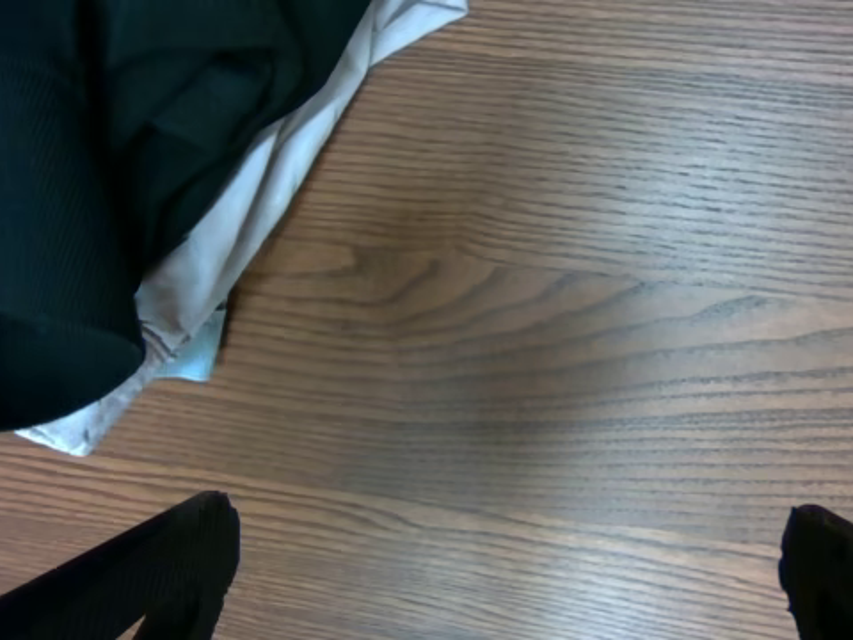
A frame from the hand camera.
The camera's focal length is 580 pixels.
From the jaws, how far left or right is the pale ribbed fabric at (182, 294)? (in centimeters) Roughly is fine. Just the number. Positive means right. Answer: -11
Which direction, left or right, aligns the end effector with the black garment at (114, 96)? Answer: left
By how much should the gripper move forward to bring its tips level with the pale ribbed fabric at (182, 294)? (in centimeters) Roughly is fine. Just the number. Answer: 11
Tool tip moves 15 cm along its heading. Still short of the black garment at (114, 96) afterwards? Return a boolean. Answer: false
